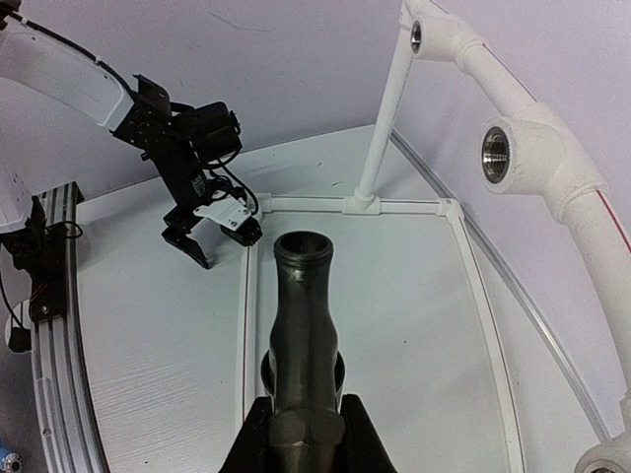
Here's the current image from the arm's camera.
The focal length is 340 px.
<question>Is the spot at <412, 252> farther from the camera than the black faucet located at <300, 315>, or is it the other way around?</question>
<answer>The spot at <412, 252></answer>
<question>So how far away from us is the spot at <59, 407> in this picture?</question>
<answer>356 millimeters</answer>
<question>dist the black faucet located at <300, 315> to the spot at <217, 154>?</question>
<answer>360 millimeters</answer>
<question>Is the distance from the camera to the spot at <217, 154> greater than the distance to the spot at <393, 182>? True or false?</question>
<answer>False</answer>
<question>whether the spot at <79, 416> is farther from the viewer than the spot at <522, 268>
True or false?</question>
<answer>False</answer>
